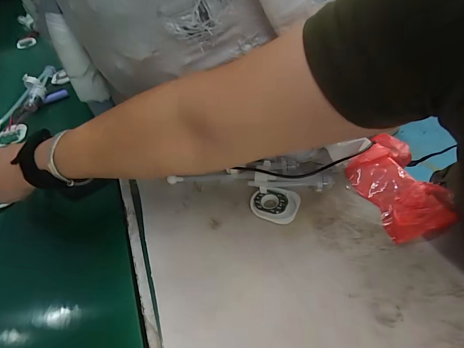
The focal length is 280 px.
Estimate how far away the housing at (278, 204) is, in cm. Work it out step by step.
Endpoints: (249, 205), (300, 205)
Physical size ≈ 6.2 cm
Size in the image = 300 - 249 = 51 px
Depth = focal length * physical size / size in the image = 280 * 6.2 / 51 = 34.0 cm
